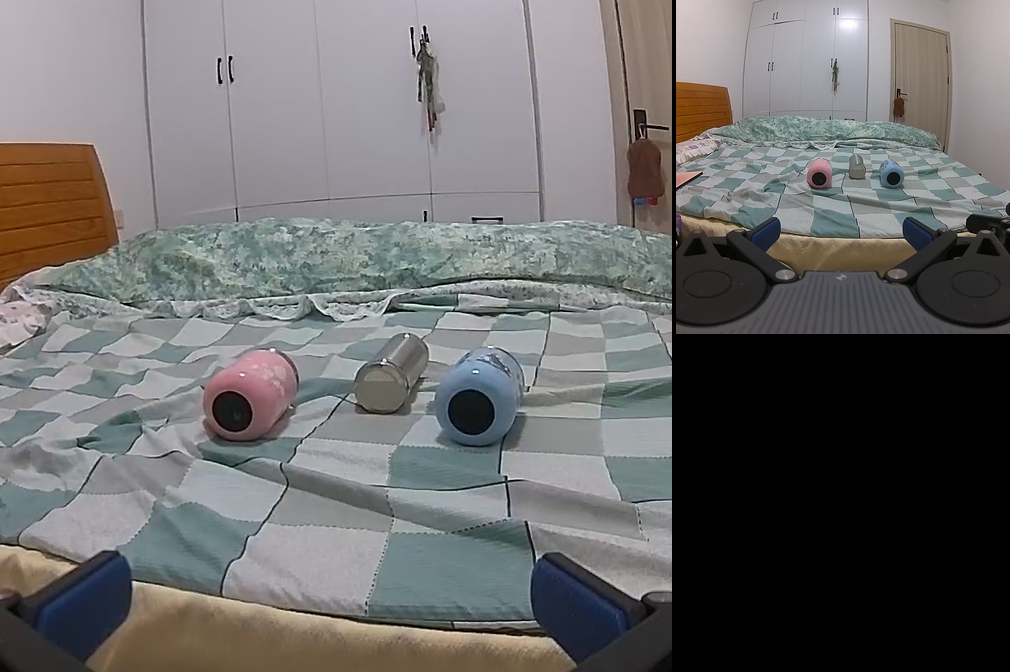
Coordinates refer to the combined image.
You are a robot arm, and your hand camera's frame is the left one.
At its longest, the pink cup at (248,391) measures roughly 122 millimeters.
The straight-line distance between the pink cup at (248,391) and the steel cup at (390,373) is 168 millimeters.
From the camera's viewpoint, the farther of the steel cup at (390,373) and the blue cup at (479,395) is the steel cup.
In camera coordinates, the pink cup at (248,391) has a depth of 609 millimeters.
